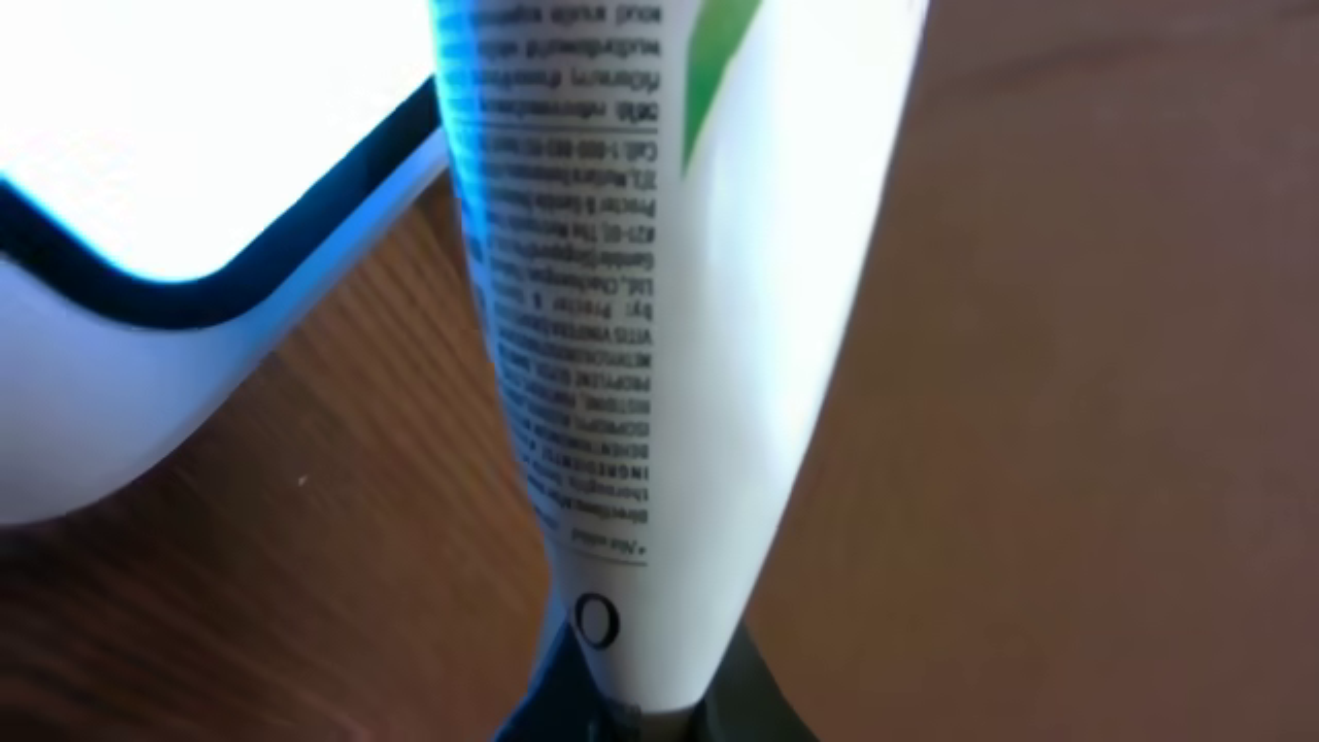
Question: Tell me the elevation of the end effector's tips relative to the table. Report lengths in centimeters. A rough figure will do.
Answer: 11 centimeters.

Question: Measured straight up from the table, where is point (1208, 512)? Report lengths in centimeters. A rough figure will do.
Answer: 24 centimeters.

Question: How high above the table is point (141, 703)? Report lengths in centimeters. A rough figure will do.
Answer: 0 centimeters.

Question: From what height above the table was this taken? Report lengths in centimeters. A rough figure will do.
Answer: 15 centimeters.

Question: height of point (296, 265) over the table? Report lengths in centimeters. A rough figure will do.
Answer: 7 centimeters.

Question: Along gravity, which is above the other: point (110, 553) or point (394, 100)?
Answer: Point (394, 100).

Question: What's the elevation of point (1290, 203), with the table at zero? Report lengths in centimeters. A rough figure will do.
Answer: 24 centimeters.

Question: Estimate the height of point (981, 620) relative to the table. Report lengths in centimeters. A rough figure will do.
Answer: 16 centimeters.

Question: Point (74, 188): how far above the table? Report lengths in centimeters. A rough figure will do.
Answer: 7 centimeters.

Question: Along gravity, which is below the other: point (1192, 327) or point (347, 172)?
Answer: Point (347, 172).

